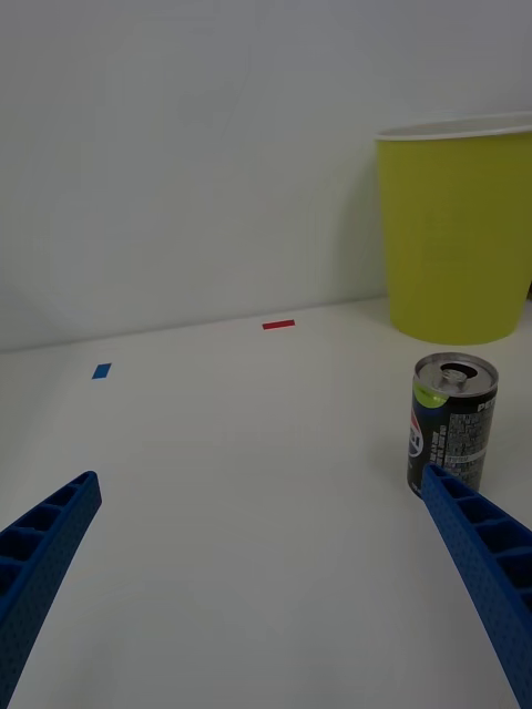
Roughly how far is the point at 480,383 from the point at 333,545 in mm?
148

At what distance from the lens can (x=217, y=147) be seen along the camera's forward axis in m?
0.55

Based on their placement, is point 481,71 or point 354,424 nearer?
point 354,424

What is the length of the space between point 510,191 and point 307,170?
0.25m

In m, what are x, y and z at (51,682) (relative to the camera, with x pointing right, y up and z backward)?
(-0.119, -0.183, -0.241)

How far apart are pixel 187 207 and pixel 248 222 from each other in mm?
84

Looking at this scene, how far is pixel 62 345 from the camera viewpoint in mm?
677

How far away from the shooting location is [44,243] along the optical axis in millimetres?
594

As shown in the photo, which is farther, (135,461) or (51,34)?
(51,34)

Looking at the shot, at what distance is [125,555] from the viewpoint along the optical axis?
31.5cm

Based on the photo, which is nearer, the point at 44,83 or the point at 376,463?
the point at 376,463

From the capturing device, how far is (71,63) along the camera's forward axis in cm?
49.1

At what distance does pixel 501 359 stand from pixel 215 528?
36.4cm

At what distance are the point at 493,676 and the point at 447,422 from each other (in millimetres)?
135

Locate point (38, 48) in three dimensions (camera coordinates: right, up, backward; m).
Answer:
(-0.252, 0.345, -0.482)

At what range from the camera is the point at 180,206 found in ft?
1.91

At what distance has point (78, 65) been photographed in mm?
493

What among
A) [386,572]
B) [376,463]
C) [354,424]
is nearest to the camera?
[386,572]

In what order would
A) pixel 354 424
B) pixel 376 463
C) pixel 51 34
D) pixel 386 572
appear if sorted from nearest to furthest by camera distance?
pixel 386 572
pixel 376 463
pixel 354 424
pixel 51 34

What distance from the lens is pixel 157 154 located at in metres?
0.55

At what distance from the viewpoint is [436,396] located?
0.28m

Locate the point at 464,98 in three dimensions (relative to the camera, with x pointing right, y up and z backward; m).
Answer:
(0.251, 0.324, -0.540)

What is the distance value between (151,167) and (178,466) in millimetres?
383
